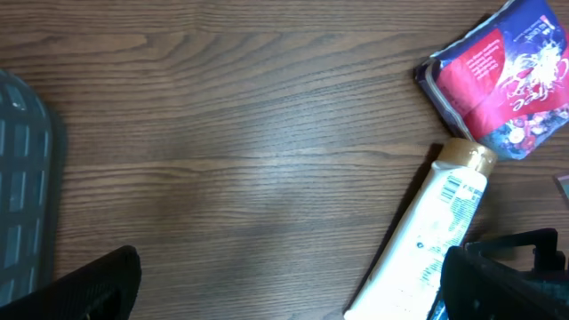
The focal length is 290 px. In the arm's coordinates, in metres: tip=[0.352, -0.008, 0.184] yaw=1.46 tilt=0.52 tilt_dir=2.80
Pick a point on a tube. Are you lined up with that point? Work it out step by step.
Tube: at (397, 293)
Spot straight below the gripper: (259, 203)
Offset right in the image: about 0.135 m
Offset up in the image: about -0.086 m
Image right, in the arm's axes = (cos(yaw), sin(yaw)) = (cos(1.46), sin(1.46)) = (0.111, 0.994)
Image up, in the arm's axes = (-sin(yaw), cos(yaw)) = (-0.994, 0.111)
Move = offset right * image right + offset up * image up = 0.135 * (0.111, 0.994) + (-0.086) * (-0.994, 0.111) = (0.100, 0.125) m
Goal = tip + move = (0.352, -0.008) + (0.100, 0.125) = (0.452, 0.117) m
Distance to move = sqrt(0.100^2 + 0.125^2) = 0.160 m
Lined up (within 0.02 m)? 0.160 >= 0.02, so no
